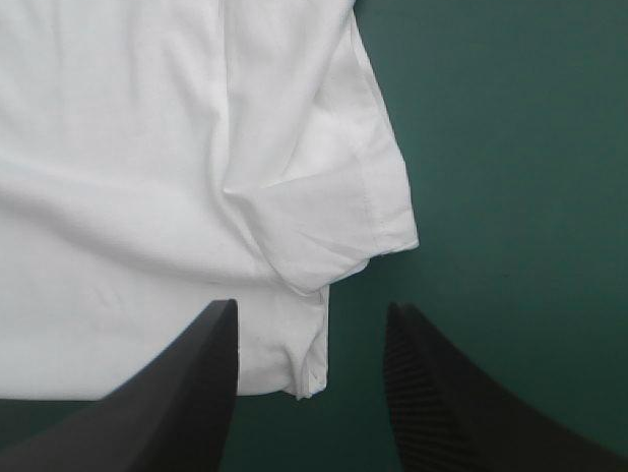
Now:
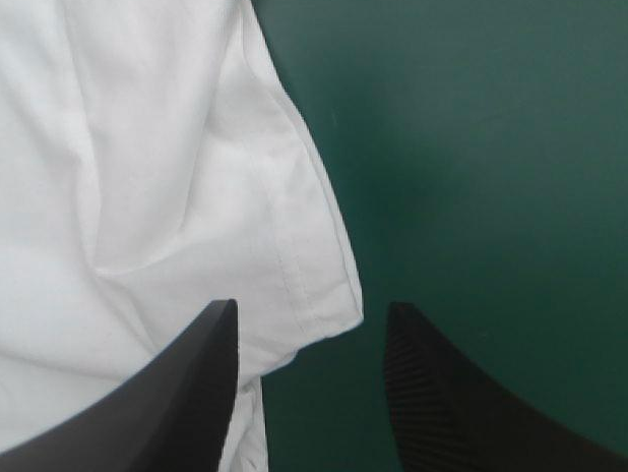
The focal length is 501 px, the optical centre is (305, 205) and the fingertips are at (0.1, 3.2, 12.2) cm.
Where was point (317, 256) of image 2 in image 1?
[389, 187]
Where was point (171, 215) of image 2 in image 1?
[282, 155]
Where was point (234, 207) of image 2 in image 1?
[326, 156]
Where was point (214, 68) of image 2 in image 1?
[329, 53]
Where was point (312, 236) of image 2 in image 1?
[386, 174]
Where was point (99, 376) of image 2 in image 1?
[206, 282]
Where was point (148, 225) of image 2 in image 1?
[267, 159]
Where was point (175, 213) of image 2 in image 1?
[285, 155]
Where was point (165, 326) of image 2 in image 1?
[273, 230]
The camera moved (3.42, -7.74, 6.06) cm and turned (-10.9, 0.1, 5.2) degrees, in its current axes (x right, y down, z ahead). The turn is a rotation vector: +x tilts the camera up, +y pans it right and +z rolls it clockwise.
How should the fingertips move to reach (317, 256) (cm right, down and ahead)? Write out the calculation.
Same point in image 1: (389, 187)
Lens distortion: small
Without the rotation = (389, 187) rotated by (10.9, -0.1, -5.2) degrees = (384, 82)
Parallax in y = 82 − 256 = -174 px
Pixels from centre = 82 − 205 = -123 px
Depth = (focal length × move down − pixels from centre × move ahead) ÷ parallax = (501 × (-7.74) − (-123) × 6.06) ÷ (-174) = (-3877.74 − (-745.38)) ÷ (-174) = -3132.36 ÷ (-174) = 18.0 cm
Right of the camera = (x − centre x) × depth ÷ focal length = (317 − 305) × 18.0 ÷ 501 = 0.4 cm
Down from the camera = (y − centre y) × depth ÷ focal length = (256 − 205) × 18.0 ÷ 501 = 1.8 cm
Offset = (right, down, depth) − fingertips = (0.4, 1.8, 18.0) − (0.1, 3.2, 12.2) = (0.3, -1.4, 5.8) cm
Would closing now pinch that exact spot? no
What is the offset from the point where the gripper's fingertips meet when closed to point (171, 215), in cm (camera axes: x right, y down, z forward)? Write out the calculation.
Same point in image 1: (282, 155)
Lens distortion: small
Without the rotation = (282, 155) rotated by (10.9, -0.1, -5.2) degrees = (271, 58)
Parallax in y = 58 − 215 = -157 px
Pixels from centre = 58 − 205 = -147 px
Depth = (focal length × move down − pixels from centre × move ahead) ÷ parallax = (501 × (-7.74) − (-147) × 6.06) ÷ (-157) = (-3877.74 − (-890.82)) ÷ (-157) = -2986.92 ÷ (-157) = 19.0 cm
Right of the camera = (x − centre x) × depth ÷ focal length = (171 − 305) × 19.0 ÷ 501 = -5.1 cm
Down from the camera = (y − centre y) × depth ÷ focal length = (215 − 205) × 19.0 ÷ 501 = 0.4 cm
Offset = (right, down, depth) − fingertips = (-5.1, 0.4, 19.0) − (0.1, 3.2, 12.2) = (-5.2, -2.8, 6.8) cm
Would closing now pinch that exact spot? no
